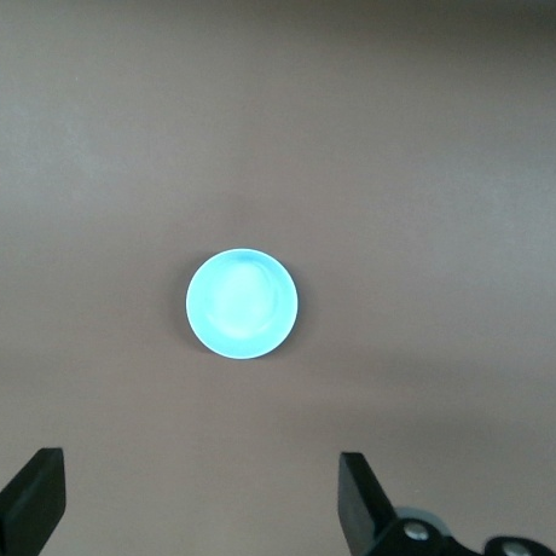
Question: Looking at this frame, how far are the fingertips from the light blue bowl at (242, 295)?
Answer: 38.5 cm

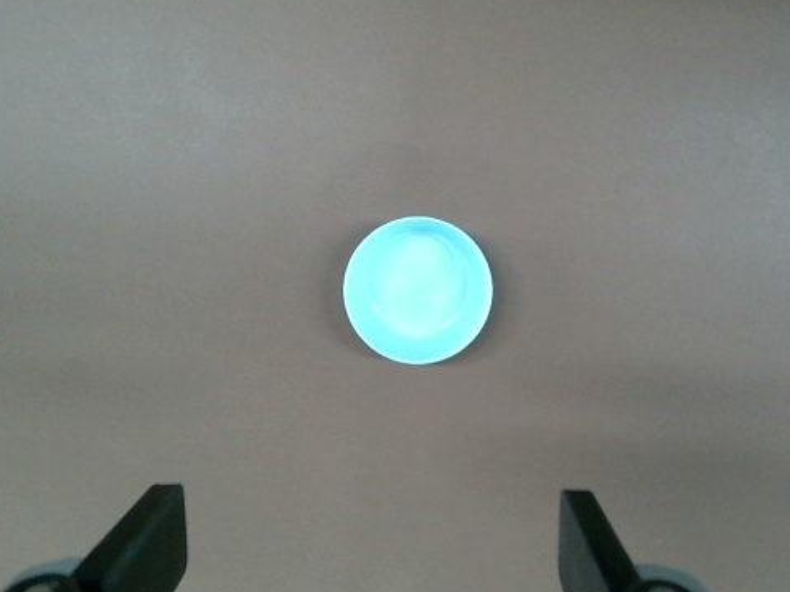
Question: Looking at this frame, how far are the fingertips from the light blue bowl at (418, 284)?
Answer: 39.4 cm

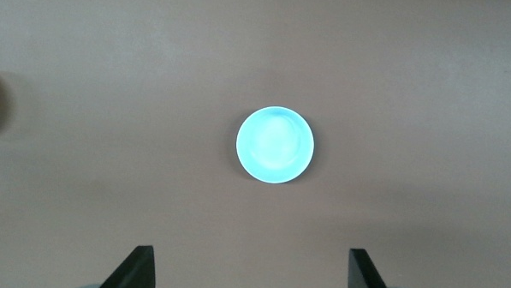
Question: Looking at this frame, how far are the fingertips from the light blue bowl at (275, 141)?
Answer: 39.4 cm

